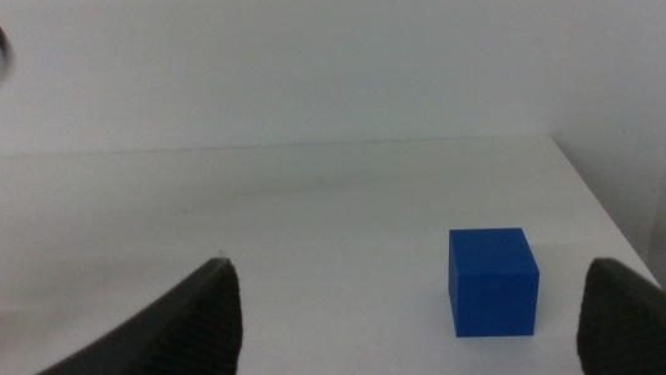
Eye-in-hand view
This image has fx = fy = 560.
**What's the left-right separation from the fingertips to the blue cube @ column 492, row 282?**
0.063 m to the right, more or less.

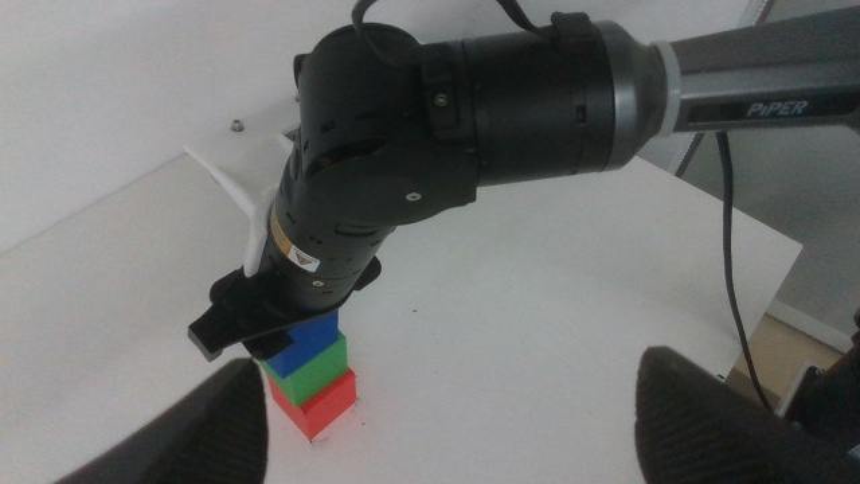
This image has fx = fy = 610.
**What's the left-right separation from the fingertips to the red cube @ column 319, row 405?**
0.090 m to the left, more or less.

